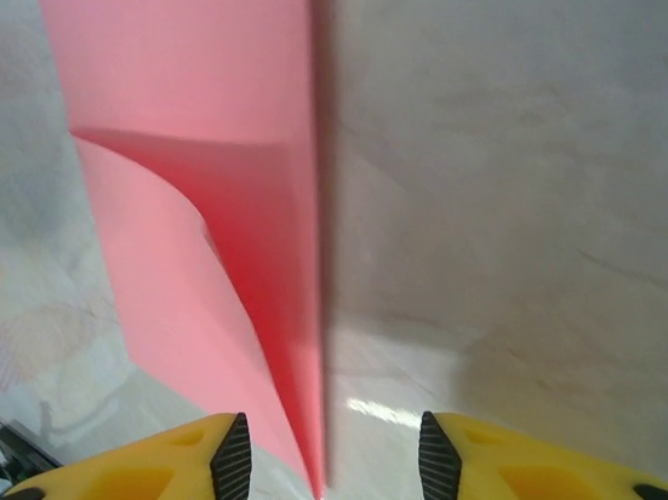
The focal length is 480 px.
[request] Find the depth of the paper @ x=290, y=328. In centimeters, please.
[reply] 11.9 cm.
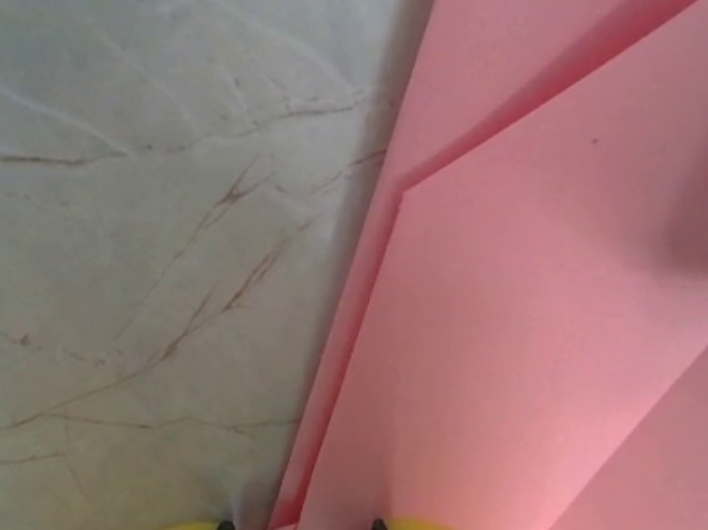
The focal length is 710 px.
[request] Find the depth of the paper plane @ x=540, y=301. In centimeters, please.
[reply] 9.1 cm.
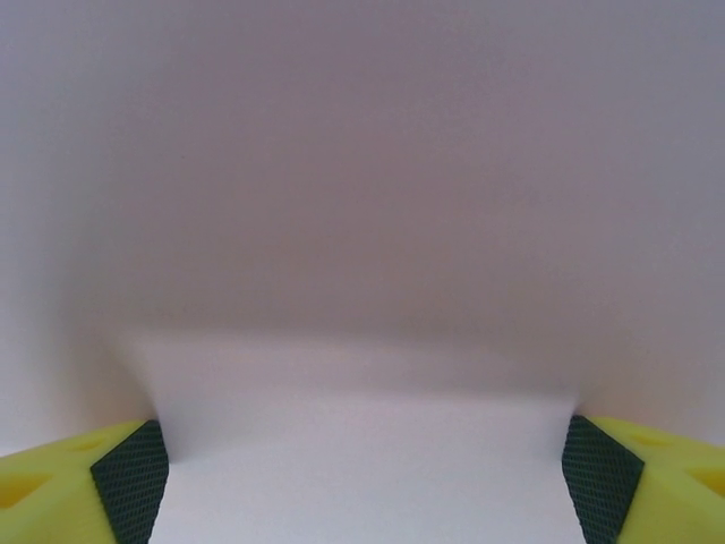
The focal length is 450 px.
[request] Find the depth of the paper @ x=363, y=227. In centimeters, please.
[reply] 7.2 cm.
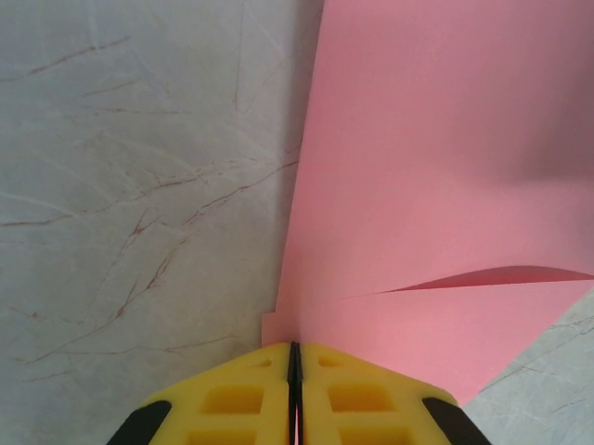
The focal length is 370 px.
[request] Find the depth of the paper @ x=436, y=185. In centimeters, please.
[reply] 9.1 cm.
